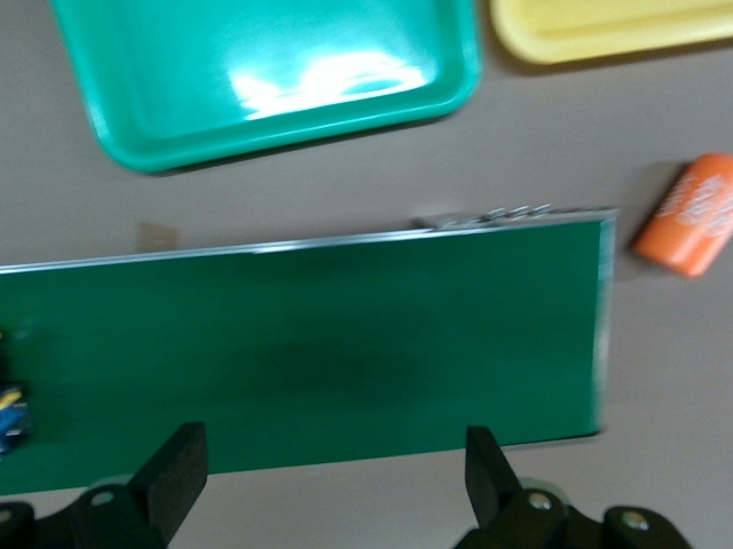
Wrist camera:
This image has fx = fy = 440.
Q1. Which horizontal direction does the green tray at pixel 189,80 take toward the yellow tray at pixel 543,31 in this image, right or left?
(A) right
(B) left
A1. A

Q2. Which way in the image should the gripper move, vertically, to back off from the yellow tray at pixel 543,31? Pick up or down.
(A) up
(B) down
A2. B

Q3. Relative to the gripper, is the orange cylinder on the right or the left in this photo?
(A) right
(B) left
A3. A

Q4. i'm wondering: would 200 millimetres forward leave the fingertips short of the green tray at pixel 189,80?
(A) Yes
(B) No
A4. B

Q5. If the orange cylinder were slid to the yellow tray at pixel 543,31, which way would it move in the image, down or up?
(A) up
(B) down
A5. A

